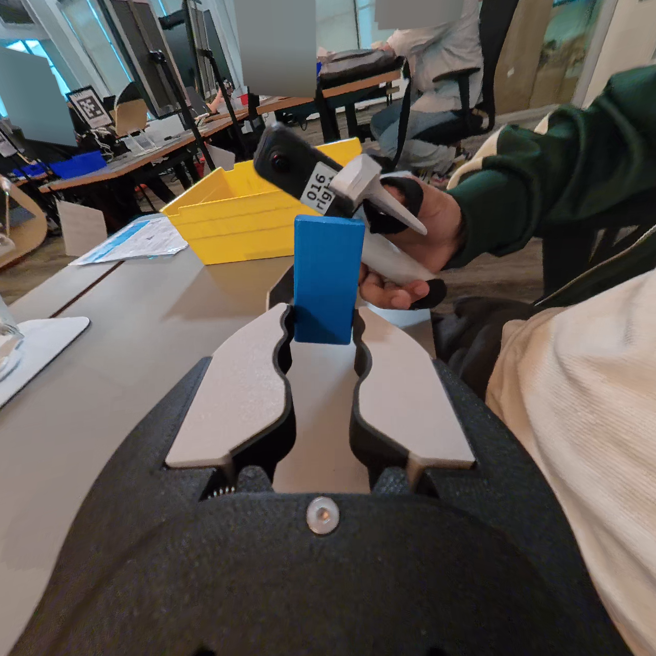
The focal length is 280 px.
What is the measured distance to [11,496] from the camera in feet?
0.767

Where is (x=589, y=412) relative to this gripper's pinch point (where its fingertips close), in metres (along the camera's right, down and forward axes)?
(0.156, 0.059, 0.018)

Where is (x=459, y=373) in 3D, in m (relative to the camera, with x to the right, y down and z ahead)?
(0.136, 0.048, 0.287)

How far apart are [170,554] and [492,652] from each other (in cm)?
4.9

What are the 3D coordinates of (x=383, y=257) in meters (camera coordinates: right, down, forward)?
(0.043, -0.054, 0.211)

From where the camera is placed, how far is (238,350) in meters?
0.096

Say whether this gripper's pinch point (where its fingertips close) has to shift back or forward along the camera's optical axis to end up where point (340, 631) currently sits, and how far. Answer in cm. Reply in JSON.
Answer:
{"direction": "back", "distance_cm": 10.6}

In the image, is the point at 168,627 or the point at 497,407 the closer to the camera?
the point at 168,627

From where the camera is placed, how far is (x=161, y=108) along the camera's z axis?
3.327 ft

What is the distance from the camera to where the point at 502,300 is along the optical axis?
1.153 ft

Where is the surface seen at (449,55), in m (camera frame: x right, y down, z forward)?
(0.665, -1.487, 1.502)

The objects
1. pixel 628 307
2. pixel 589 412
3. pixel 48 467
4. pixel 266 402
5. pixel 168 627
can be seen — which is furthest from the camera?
pixel 48 467

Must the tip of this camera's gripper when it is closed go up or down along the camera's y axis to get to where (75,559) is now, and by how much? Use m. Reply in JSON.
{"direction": "down", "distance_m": 0.050}

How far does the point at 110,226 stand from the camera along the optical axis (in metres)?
2.281

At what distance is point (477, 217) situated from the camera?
0.839 ft

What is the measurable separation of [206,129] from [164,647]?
3.592 meters

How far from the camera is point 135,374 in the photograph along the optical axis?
314 millimetres

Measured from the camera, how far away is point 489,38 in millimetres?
1464

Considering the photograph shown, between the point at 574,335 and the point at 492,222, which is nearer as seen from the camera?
the point at 574,335

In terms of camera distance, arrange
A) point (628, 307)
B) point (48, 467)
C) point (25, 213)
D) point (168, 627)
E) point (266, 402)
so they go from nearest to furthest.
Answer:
point (168, 627) → point (266, 402) → point (628, 307) → point (48, 467) → point (25, 213)

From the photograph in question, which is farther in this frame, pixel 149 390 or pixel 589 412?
pixel 149 390

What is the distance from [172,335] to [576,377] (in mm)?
401

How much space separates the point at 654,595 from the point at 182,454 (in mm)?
214

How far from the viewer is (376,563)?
0.145 feet

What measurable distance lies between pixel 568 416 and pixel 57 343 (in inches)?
22.57

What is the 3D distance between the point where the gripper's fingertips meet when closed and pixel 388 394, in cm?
7.3

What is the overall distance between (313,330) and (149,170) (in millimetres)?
2756
